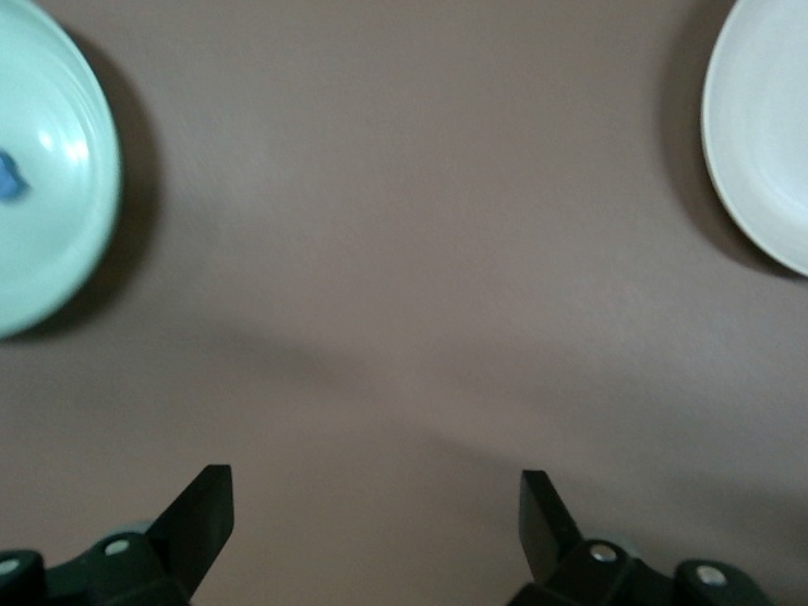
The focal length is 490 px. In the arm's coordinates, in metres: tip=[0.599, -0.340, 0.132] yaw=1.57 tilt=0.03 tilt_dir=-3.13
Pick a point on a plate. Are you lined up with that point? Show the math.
Plate: pixel (59, 157)
Spot straight below the gripper: (391, 397)
Offset right in the picture ≈ -0.192 m
Offset up in the picture ≈ 0.148 m
Picture right, in the arm's axes = (cos(yaw), sin(yaw)) = (cos(1.57), sin(1.57)) = (0.001, 1.000)
Picture up, in the arm's axes = (-sin(yaw), cos(yaw)) = (-1.000, 0.001)
Move = offset right × picture right + offset up × picture up = -0.192 × (0.001, 1.000) + 0.148 × (-1.000, 0.001) = (-0.148, -0.192) m
New position = tip + move = (0.599, -0.340) + (-0.148, -0.192) = (0.451, -0.532) m
Length of the move = √((-0.148)² + (-0.192)²) = 0.242 m
Lined up (within 0.02 m)? 0.242 ≥ 0.02, so no
